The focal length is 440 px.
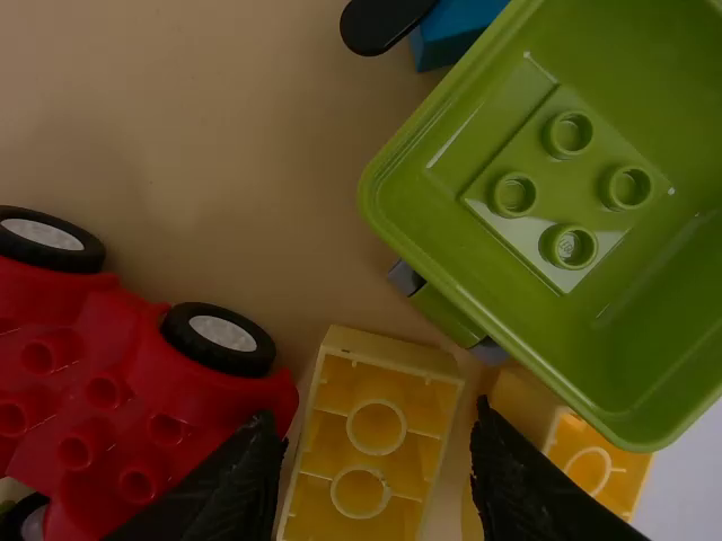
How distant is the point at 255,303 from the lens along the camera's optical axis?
0.388ft

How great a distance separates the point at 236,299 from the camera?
118 millimetres

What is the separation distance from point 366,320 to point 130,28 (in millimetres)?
96

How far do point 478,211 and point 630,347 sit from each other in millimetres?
40

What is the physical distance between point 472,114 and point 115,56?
3.63 inches

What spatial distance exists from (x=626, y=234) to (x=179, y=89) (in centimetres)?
11.2

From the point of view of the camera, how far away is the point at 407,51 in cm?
10.8

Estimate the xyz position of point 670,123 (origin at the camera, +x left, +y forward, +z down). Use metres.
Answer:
(-0.058, 0.084, -0.029)

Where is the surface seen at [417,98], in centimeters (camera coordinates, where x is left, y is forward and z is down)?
(-1.2, 11.0, -4.4)

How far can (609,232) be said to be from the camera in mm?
91

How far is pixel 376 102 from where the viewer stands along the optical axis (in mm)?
110

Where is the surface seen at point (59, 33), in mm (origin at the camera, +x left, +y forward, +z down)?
(80, 112, -62)

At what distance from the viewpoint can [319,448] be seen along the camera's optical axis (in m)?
0.10

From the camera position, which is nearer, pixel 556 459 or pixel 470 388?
pixel 556 459

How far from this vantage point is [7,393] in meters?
0.09

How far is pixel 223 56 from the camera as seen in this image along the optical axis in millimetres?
110

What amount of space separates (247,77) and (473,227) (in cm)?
6.9

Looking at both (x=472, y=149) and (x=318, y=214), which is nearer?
(x=472, y=149)

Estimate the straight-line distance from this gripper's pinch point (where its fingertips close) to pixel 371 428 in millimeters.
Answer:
2

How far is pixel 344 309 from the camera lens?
0.12 m

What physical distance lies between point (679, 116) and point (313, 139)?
0.259ft

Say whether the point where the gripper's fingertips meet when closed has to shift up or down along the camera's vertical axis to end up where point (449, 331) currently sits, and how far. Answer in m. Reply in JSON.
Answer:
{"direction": "up", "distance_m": 0.021}

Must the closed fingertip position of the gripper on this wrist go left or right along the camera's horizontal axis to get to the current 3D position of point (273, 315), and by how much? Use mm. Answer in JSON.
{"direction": "left", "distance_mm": 27}

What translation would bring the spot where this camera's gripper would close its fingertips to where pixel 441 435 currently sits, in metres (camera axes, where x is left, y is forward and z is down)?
(-0.015, 0.001, 0.000)
